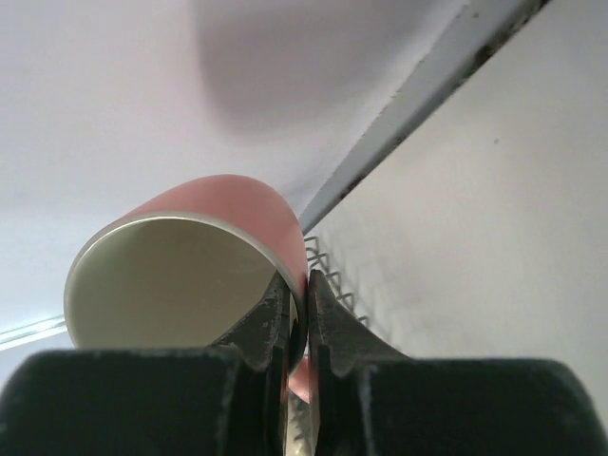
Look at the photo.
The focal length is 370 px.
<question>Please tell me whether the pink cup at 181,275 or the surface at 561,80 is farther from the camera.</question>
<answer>the pink cup at 181,275</answer>
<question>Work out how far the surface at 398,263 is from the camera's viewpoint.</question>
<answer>approximately 0.268 metres</answer>
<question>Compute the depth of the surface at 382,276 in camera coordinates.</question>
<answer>approximately 0.299 metres</answer>
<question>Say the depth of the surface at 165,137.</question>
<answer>approximately 0.197 metres</answer>
